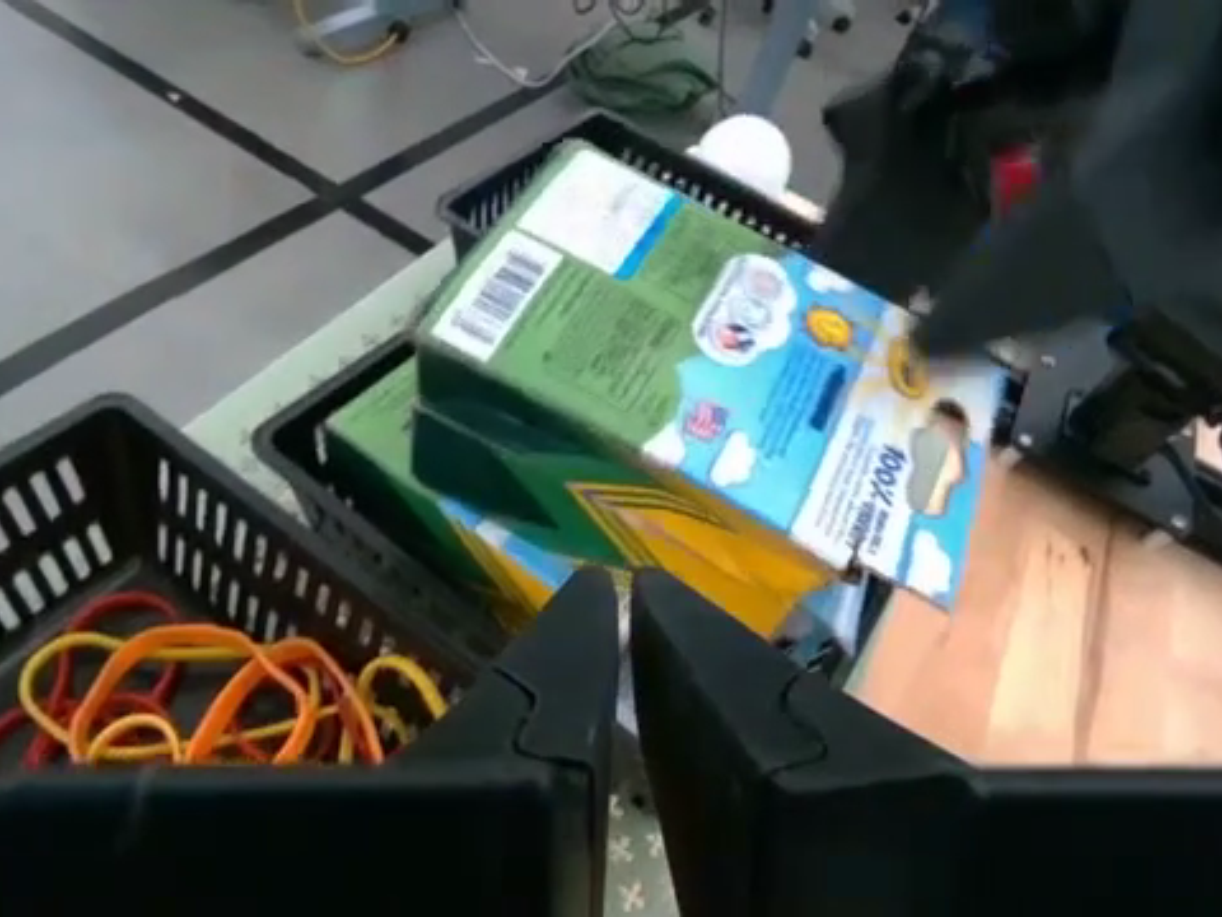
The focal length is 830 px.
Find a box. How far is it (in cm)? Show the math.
Pixel: (686, 408)
Edge pixels: (446, 286), (964, 548)
Apparent span = sqrt((964 - 446)^2 + (548 - 286)^2) = 580 px
Physical span: about 12.0 cm
Depth = focal length * physical span / apparent span = 830 * 12.0 / 580 = 17.2 cm
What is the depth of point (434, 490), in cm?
20.8
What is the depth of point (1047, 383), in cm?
60.1
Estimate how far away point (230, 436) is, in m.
0.276
